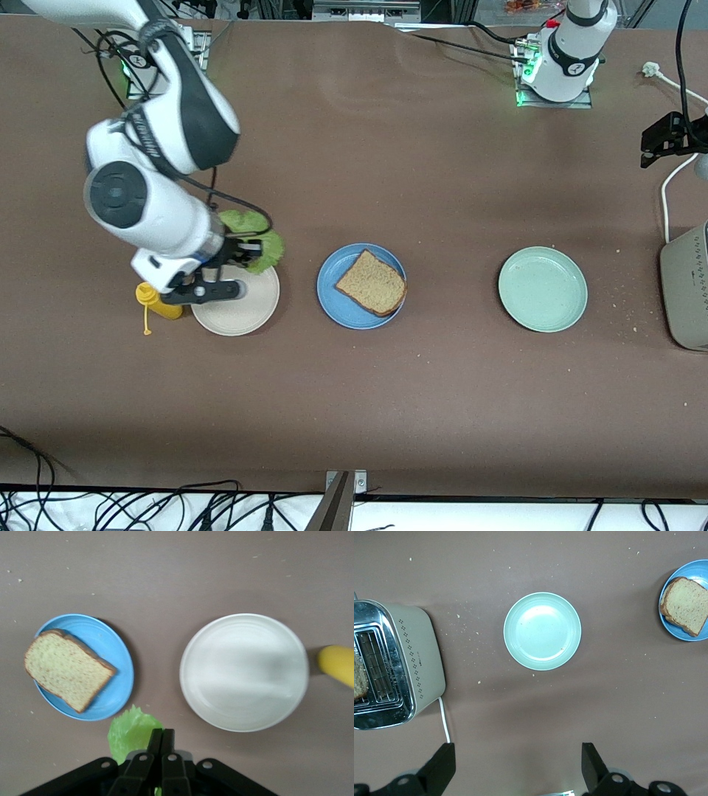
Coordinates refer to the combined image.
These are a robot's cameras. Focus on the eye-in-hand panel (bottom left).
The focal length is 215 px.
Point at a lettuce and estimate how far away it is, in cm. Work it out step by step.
Position in the image: (130, 730)
Edges: (110, 749), (153, 716)
Apparent size = sqrt((153 - 110)^2 + (749 - 716)^2) = 54 px
Actual size: about 4.7 cm
Distance = focal length * actual size / apparent size = 215 * 4.7 / 54 = 18.7 cm
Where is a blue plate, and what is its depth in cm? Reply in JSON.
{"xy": [119, 683], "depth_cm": 39.0}
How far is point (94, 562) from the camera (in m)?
0.363
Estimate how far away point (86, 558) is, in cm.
36.3
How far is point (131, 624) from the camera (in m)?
0.378
